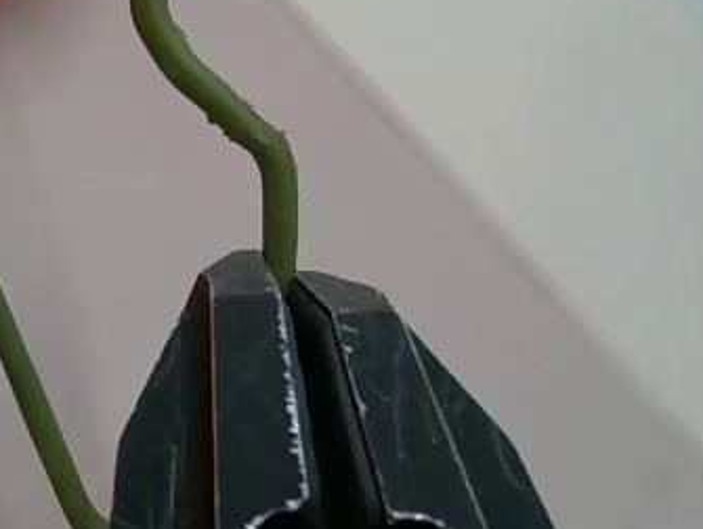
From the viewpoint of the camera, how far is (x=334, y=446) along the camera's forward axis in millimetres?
68

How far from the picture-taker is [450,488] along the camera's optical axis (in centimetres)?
6.4

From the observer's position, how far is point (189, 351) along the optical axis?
0.073m

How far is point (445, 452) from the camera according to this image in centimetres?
6.6

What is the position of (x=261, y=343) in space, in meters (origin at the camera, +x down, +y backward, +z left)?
(0.007, -0.072, 0.008)

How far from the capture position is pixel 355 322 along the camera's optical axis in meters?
0.076

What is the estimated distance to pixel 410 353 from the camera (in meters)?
0.073

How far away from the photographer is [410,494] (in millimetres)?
63

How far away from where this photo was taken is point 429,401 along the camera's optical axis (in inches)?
2.73

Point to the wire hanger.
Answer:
[286,185]

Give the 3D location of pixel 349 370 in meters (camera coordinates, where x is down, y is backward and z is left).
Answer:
(0.009, -0.070, 0.000)
